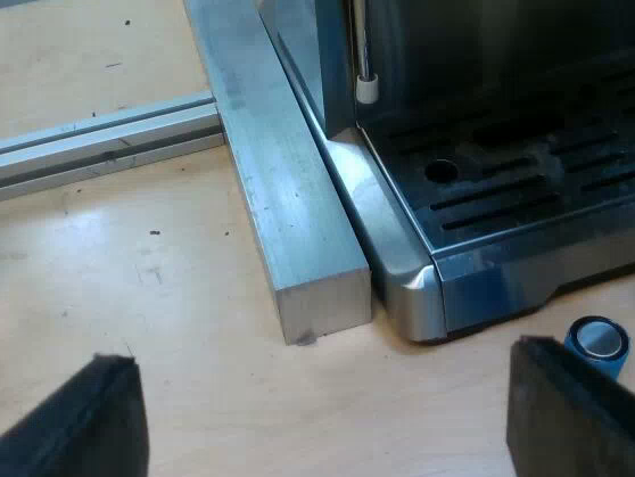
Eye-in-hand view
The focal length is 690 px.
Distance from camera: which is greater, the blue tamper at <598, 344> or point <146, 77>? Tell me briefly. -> Point <146, 77> is further away.
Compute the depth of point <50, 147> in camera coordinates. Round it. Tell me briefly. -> Roughly 0.48 metres.
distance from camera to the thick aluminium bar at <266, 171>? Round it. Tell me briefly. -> It's 0.41 metres away.
